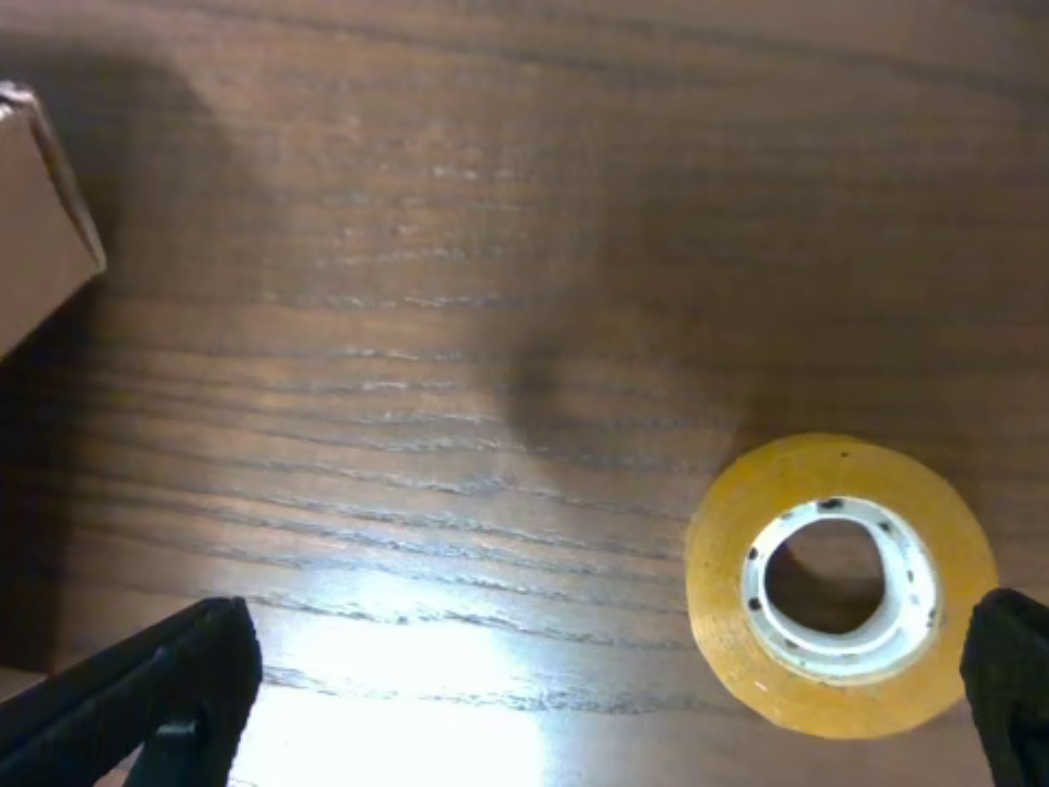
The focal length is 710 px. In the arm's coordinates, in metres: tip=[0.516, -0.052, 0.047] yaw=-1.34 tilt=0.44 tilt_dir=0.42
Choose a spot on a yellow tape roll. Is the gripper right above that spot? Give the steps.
Yellow tape roll: pixel (855, 685)
Spot straight below the gripper: (614, 554)
Offset right in the picture ≈ 0.046 m
Offset up in the picture ≈ -0.020 m
Picture right, in the arm's axes = (cos(yaw), sin(yaw)) = (cos(-1.34), sin(-1.34)) = (0.229, -0.973)
Picture up, in the arm's axes = (-sin(yaw), cos(yaw)) = (0.973, 0.229)
Move = offset right * picture right + offset up * picture up = 0.046 * (0.229, -0.973) + (-0.020) * (0.973, 0.229) = (-0.009, -0.049) m
New position = tip + move = (0.516, -0.052) + (-0.009, -0.049) = (0.507, -0.101) m
Length of the move = sqrt((-0.009)^2 + (-0.049)^2) = 0.050 m
Lined up (within 0.02 m)? 0.050 >= 0.02, so no
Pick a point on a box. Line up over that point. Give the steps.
Box: pixel (1, 252)
Spot straight below the gripper: (614, 554)
Offset right in the picture ≈ -0.118 m
Offset up in the picture ≈ 0.061 m
Picture right, in the arm's axes = (cos(yaw), sin(yaw)) = (cos(-1.34), sin(-1.34)) = (0.229, -0.973)
Picture up, in the arm's axes = (-sin(yaw), cos(yaw)) = (0.973, 0.229)
Move = offset right * picture right + offset up * picture up = -0.118 * (0.229, -0.973) + 0.061 * (0.973, 0.229) = (0.032, 0.129) m
New position = tip + move = (0.516, -0.052) + (0.032, 0.129) = (0.548, 0.077) m
Length of the move = sqrt(0.032^2 + 0.129^2) = 0.133 m
Lined up before moving (within 0.02 m)? 0.133 >= 0.02, so no
